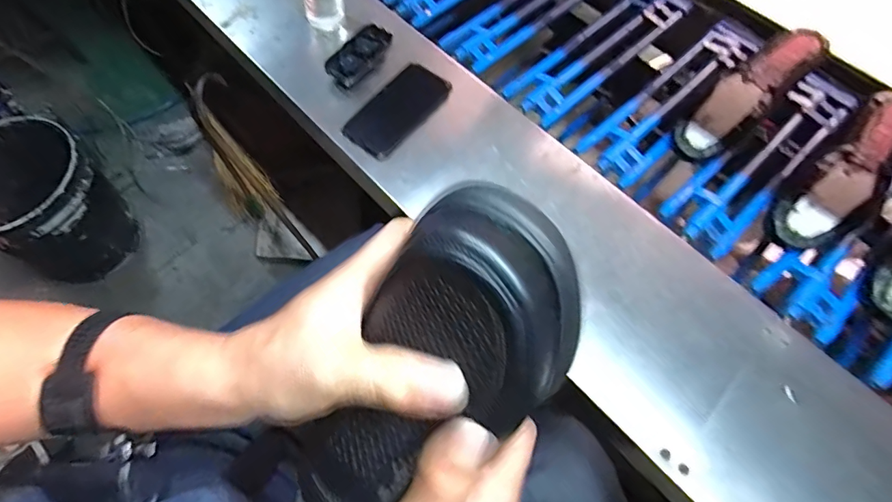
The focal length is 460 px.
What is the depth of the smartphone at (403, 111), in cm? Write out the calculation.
Opposite edges: (359, 147), (436, 75)
Actual size across the view ≈ 15.0 cm
Size in pixels = √((436 − 359)² + (147 − 75)²) = 105 px
Depth = focal length × actual size / size in pixels = 460 × 15.0 / 105 = 65.7 cm
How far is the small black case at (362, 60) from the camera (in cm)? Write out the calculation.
Opposite edges: (334, 83), (391, 33)
Actual size across the view ≈ 11.3 cm
Size in pixels = √((391 − 334)² + (83 − 33)²) = 76 px
Depth = focal length × actual size / size in pixels = 460 × 11.3 / 76 = 68.4 cm
